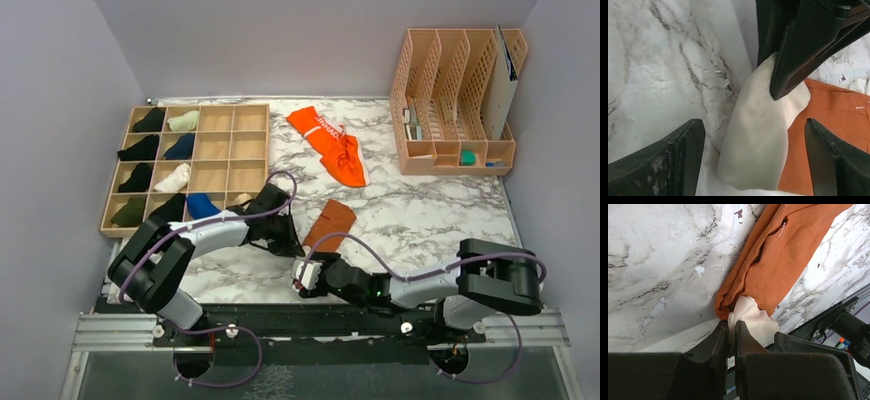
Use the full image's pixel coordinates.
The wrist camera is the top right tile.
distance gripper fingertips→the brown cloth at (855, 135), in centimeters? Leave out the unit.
11.3

